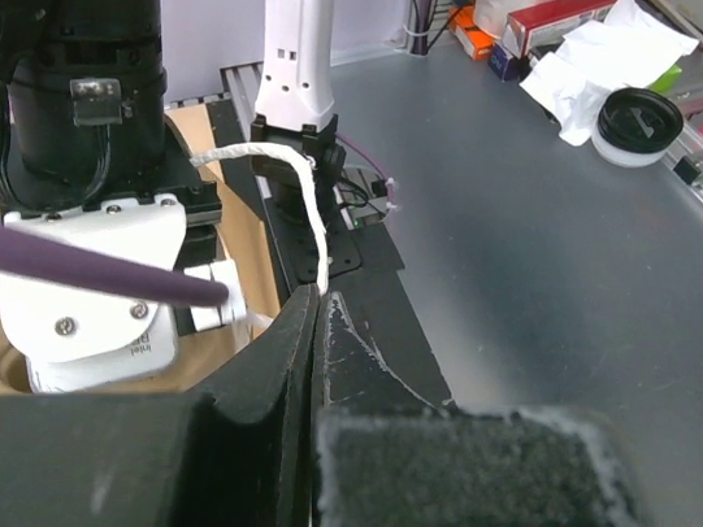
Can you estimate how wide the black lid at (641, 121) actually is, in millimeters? 90 millimeters.
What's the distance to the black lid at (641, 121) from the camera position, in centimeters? 62.1 centimeters.
